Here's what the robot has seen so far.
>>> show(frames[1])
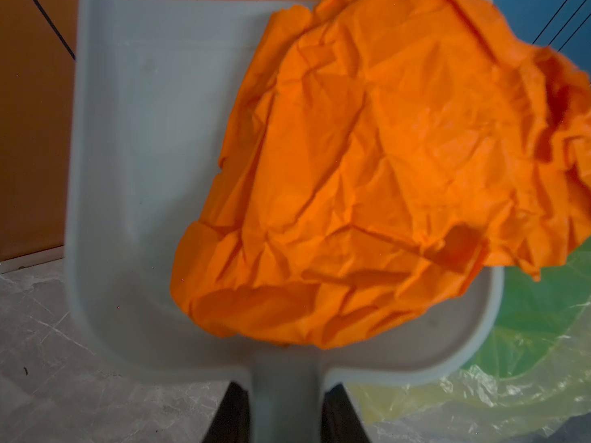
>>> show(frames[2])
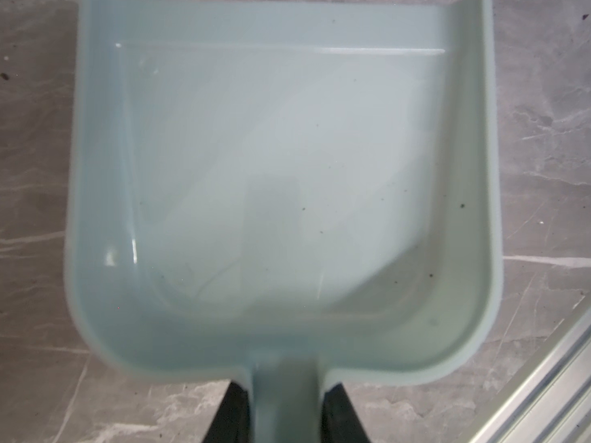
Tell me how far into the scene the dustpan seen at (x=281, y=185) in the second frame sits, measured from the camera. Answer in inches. Close to 3.8 in.
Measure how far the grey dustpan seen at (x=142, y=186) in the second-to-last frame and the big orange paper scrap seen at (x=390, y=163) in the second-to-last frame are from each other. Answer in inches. That's roughly 3.1 in.
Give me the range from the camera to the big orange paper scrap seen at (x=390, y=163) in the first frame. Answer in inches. Estimated at 2.5 in.
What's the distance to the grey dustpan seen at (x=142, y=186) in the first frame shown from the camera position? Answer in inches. The camera is 3.6 in from the grey dustpan seen at (x=142, y=186) in the first frame shown.
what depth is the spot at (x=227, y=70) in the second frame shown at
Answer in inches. Roughly 3.6 in.
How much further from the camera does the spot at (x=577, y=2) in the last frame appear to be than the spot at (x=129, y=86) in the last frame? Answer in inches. Roughly 4.0 in.
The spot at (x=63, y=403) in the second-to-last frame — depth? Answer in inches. 14.7 in.
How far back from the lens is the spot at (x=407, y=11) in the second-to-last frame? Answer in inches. 2.7 in or so.
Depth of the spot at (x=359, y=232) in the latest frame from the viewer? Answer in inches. Around 3.9 in.
